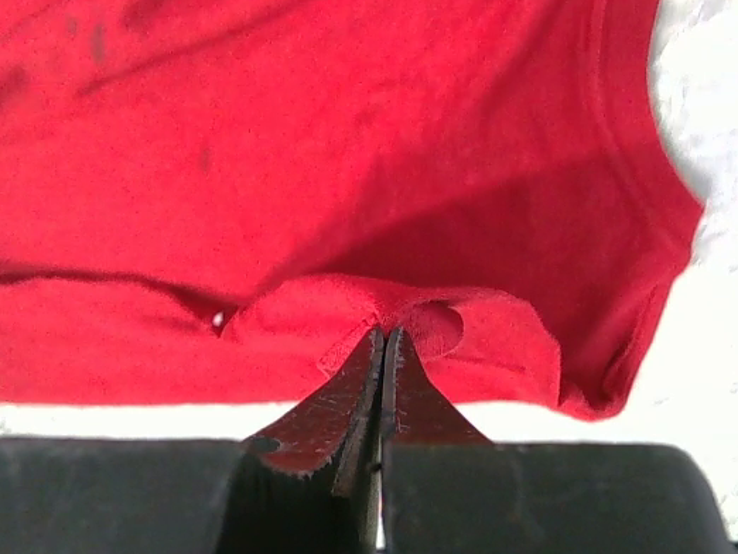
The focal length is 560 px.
Point 489,45 sits 0.238 m from the camera.
The distance between the lens and point 567,273 is 0.279 m.
In camera coordinates, point 337,239 has a depth of 0.303 m.
The range from the camera to point 464,127 is 0.258 m.
In the real scene, point 464,127 and point 489,45 are separated by 0.038 m, point to point.
Point 171,178 lies at roughly 0.312 m from the camera.
The direct distance between point 171,178 and point 619,84 works out to 0.233 m.
